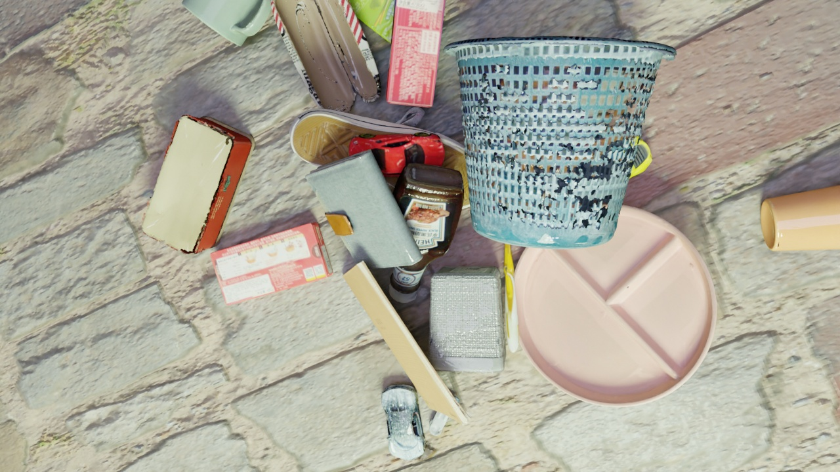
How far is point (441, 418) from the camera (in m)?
0.777
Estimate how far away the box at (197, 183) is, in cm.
77.8
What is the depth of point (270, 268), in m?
0.788
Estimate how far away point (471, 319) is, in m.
0.685
